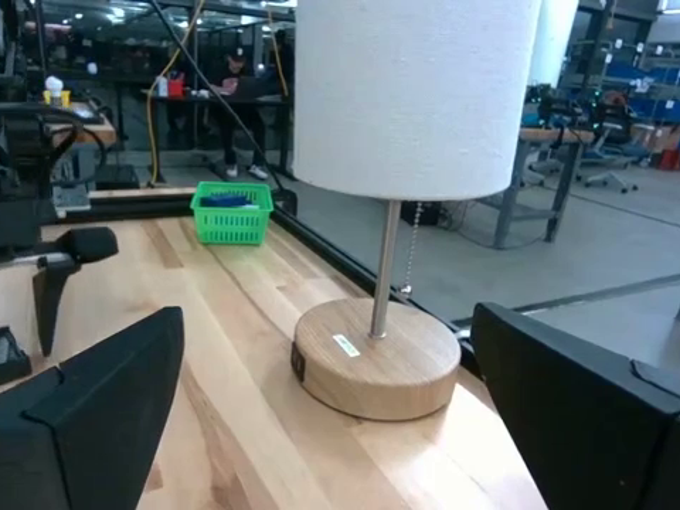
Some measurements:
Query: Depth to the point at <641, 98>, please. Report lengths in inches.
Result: The camera is 202.0 inches from the point at <641, 98>.
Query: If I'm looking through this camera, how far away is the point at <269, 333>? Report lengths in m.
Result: It's roughly 0.443 meters from the lens.
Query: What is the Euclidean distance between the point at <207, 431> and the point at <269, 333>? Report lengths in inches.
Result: Roughly 5.5 inches in a straight line.
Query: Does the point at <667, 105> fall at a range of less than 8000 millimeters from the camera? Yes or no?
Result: Yes
